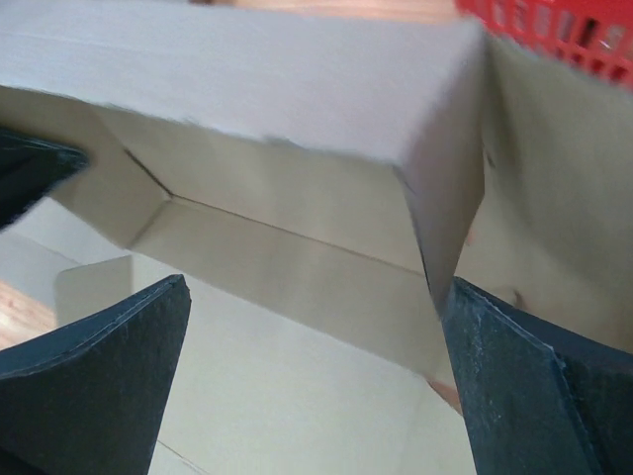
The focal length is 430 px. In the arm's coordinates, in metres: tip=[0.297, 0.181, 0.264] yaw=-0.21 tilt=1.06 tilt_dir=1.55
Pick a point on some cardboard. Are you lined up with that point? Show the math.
Cardboard: pixel (275, 128)
Spot straight below the gripper: (379, 292)
Offset right in the image ≈ 0.014 m (measured in the arm's xy plane; from this camera angle, the point appears left of the landing spot)
Offset up in the image ≈ 0.036 m
Image right, in the arm's axes = (cos(yaw), sin(yaw)) = (cos(-0.21), sin(-0.21)) = (0.978, -0.208)
Image up, in the arm's axes = (-sin(yaw), cos(yaw)) = (0.208, 0.978)
Move = offset right · image right + offset up · image up = 0.014 · (0.978, -0.208) + 0.036 · (0.208, 0.978) = (0.021, 0.032) m
Target = tip + move = (0.297, 0.181) + (0.021, 0.032) = (0.318, 0.213) m
Length of the move = √(0.021² + 0.032²) = 0.038 m
Lined up (within 0.02 m)? 0.038 ≥ 0.02, so no
